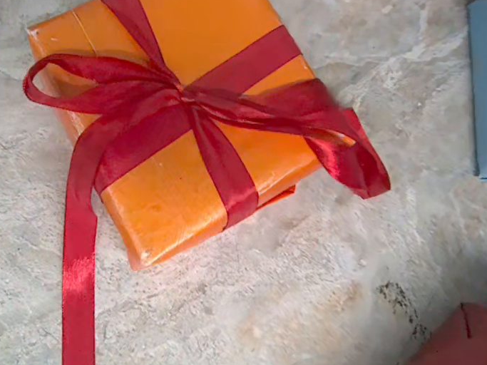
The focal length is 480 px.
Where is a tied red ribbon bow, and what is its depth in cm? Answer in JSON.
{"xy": [145, 108], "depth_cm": 25.1}
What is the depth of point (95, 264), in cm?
30.6
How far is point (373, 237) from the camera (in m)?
0.340
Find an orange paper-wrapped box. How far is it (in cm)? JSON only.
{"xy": [188, 93], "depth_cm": 25.5}
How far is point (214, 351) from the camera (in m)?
0.305
